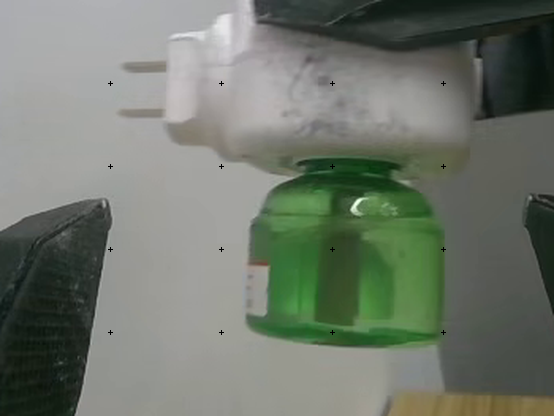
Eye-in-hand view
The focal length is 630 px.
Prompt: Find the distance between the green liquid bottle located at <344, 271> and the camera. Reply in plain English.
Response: From the lens, the green liquid bottle located at <344, 271> is about 120 millimeters away.

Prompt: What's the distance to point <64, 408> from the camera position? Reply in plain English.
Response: Looking through the camera, point <64, 408> is about 82 millimeters away.

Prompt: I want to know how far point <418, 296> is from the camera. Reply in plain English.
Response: Seen from the camera, point <418, 296> lies at a depth of 122 millimeters.

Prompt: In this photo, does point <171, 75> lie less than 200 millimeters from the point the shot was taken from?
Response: yes

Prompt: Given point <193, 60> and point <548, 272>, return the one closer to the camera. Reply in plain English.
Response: Between point <193, 60> and point <548, 272>, the lens is nearest to point <548, 272>.

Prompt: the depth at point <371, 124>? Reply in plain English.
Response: The distance between the lens and point <371, 124> is 116 millimeters.

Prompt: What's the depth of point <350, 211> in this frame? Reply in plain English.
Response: The distance between the lens and point <350, 211> is 120 millimeters.

